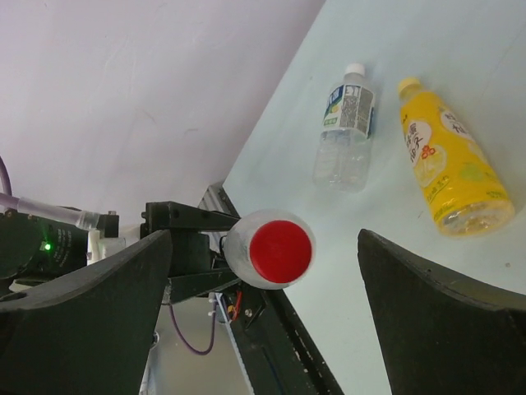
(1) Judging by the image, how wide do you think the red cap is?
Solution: 3.0 cm
